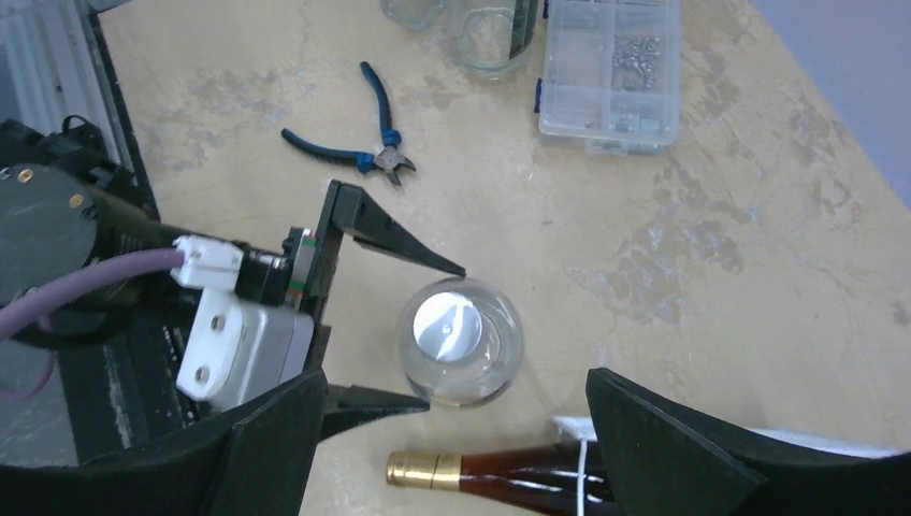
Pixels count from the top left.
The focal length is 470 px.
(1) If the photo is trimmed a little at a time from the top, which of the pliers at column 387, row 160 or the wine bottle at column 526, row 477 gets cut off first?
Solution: The pliers.
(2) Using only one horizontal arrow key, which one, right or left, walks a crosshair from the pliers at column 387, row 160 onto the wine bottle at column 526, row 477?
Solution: Right.
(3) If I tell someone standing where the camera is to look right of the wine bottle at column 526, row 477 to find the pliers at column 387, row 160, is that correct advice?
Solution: No.
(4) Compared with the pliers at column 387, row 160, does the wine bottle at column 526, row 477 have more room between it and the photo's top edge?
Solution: Yes.
